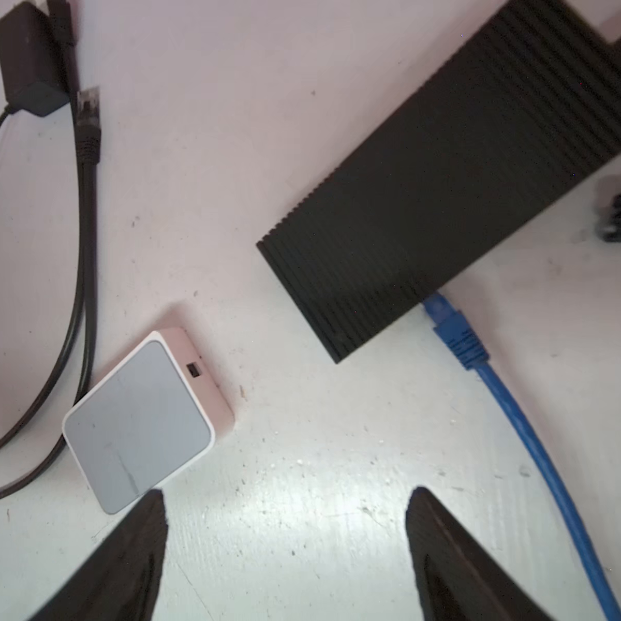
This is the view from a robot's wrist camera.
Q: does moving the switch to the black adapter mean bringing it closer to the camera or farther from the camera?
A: farther
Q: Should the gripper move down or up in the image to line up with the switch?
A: up
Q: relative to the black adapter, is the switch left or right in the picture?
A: right
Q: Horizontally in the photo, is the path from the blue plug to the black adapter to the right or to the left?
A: left
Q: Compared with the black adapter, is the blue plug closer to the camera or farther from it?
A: closer
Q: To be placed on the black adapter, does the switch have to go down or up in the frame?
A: up
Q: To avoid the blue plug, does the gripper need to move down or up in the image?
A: down
